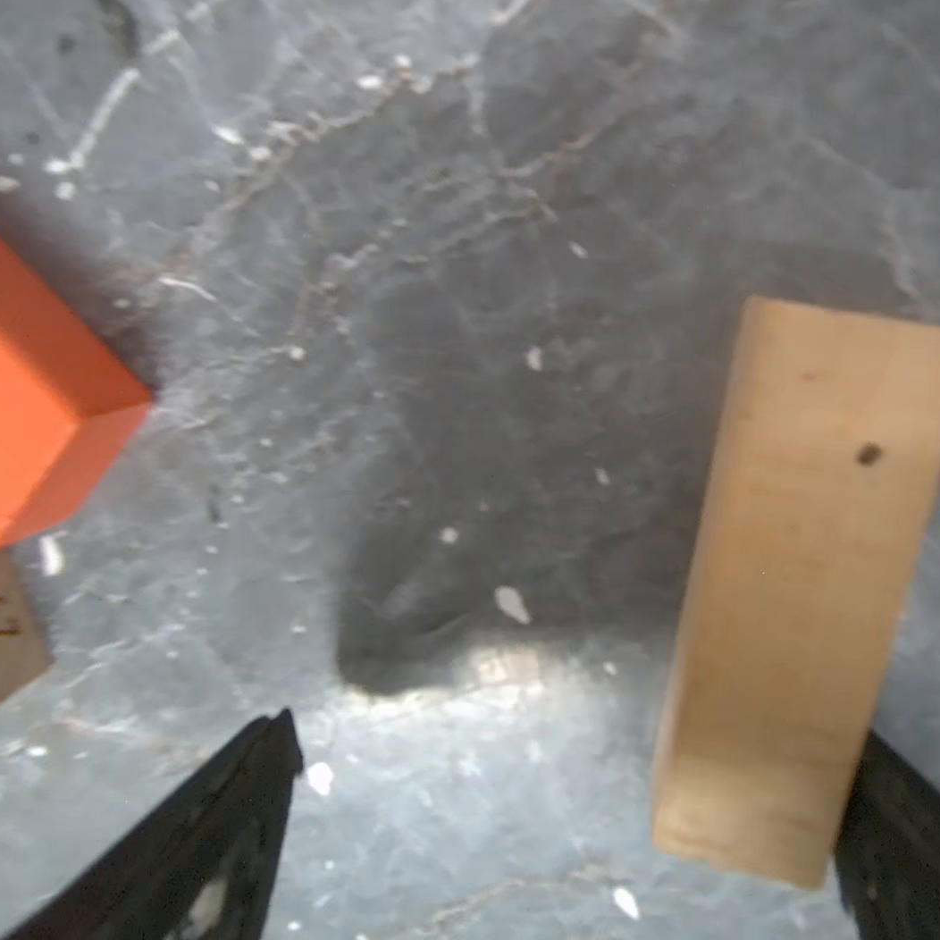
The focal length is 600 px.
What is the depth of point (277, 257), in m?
0.093
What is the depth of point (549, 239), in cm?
8.7
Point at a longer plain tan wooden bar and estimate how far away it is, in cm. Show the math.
Location: (842, 387)
Edge pixels: (732, 868), (863, 315)
Apparent span = √((863 - 732)² + (868 - 315)²) = 568 px
Actual span ≈ 7.3 cm
Depth = focal length · actual span / apparent span = 600 · 7.3 / 568 = 7.7 cm
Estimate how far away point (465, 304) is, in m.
0.090
